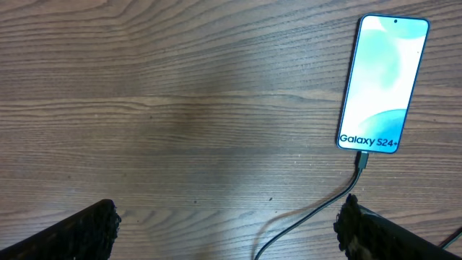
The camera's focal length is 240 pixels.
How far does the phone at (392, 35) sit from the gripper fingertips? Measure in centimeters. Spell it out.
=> twenty-nine centimetres
